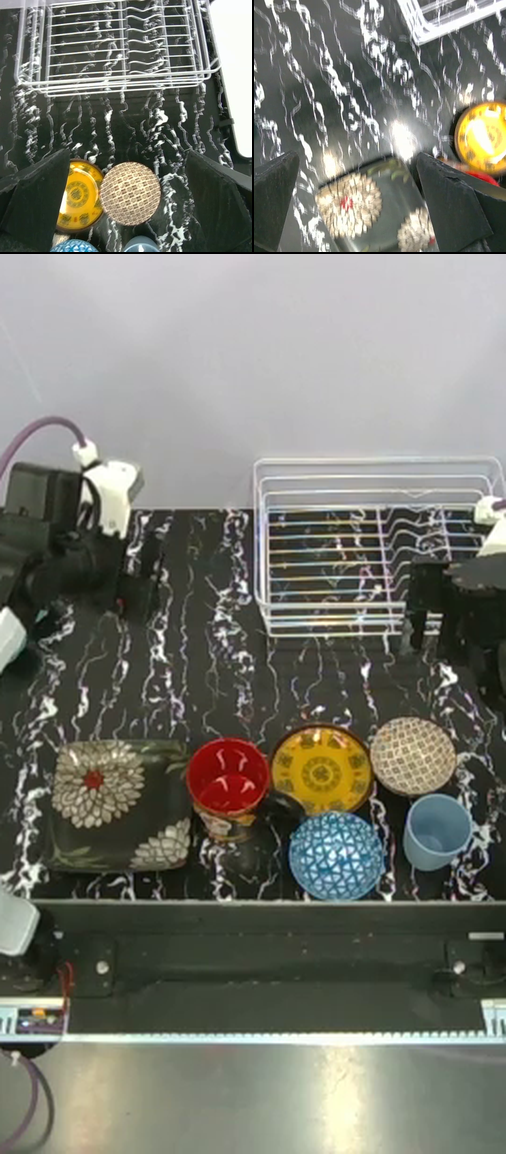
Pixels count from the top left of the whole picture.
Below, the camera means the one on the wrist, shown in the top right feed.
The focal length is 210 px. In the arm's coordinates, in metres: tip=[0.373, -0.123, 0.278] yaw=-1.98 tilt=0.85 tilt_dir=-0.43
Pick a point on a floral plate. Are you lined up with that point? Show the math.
Floral plate: at (365, 210)
Going straight down, the gripper lands at: (357, 135)
Offset right in the picture ≈ 0.019 m
Offset up in the picture ≈ -0.151 m
Picture right, in the arm's axes = (cos(yaw), sin(yaw)) = (cos(-1.98), sin(-1.98)) = (-0.398, -0.917)
Picture up, in the arm's axes = (-sin(yaw), cos(yaw)) = (0.917, -0.398)
Move = offset right × picture right + offset up × picture up = 0.019 × (-0.398, -0.917) + (-0.151) × (0.917, -0.398) = (-0.146, 0.043) m
Target = tip + move = (0.373, -0.123) + (-0.146, 0.043) = (0.227, -0.080) m
Length of the move = √((-0.146)² + 0.043²) = 0.152 m
Lined up (within 0.02 m)? 0.152 ≥ 0.02, so no
